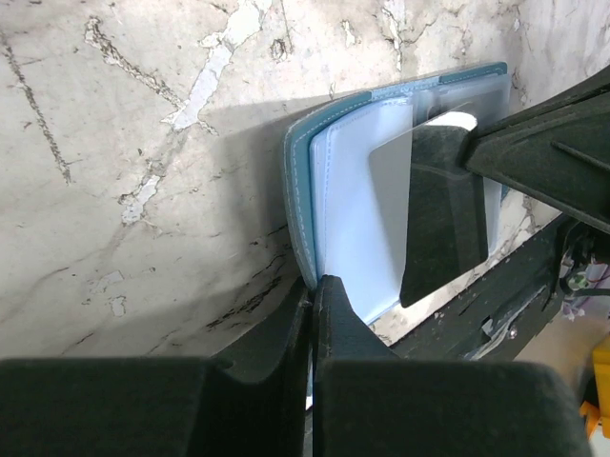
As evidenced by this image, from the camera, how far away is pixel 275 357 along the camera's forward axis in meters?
0.08

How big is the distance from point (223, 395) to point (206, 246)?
0.302 feet

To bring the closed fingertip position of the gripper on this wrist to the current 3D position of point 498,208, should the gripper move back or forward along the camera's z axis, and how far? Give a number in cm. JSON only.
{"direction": "forward", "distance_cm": 6.8}

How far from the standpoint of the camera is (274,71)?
125mm

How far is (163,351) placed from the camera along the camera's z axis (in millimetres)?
127

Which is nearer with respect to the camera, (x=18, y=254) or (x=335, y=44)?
(x=18, y=254)

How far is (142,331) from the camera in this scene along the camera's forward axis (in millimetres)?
121

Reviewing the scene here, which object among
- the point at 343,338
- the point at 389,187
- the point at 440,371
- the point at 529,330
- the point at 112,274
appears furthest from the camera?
the point at 529,330

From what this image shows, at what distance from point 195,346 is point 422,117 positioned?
0.12m

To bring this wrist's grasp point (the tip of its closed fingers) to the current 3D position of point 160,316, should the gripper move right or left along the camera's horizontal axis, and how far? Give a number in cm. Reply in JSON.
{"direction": "left", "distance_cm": 4.6}

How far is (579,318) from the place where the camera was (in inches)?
19.92

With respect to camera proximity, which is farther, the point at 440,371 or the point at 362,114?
the point at 362,114

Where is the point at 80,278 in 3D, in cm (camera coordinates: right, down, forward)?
(-5.5, 1.2, 10.6)

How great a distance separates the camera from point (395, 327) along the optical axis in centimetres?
21.2

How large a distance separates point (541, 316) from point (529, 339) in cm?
2.8

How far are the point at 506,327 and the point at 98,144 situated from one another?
1.062ft

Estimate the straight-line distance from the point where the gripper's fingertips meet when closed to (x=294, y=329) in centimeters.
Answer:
5.6

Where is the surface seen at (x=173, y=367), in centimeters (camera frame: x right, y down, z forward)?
(-1.0, 1.1, 3.4)

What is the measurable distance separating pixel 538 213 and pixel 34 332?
32.4cm

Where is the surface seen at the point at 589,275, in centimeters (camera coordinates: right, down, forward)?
(30.5, 5.0, 41.6)

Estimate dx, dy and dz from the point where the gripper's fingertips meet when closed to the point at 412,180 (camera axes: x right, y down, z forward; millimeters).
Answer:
(40, -40, 18)

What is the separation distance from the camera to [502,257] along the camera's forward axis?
28.7cm

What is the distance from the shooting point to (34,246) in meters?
0.10

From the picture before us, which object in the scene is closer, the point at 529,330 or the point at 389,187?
the point at 389,187

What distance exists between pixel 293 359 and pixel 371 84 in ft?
0.37

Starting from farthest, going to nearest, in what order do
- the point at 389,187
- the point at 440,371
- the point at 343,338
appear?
the point at 389,187
the point at 343,338
the point at 440,371

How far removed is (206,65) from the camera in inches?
4.37
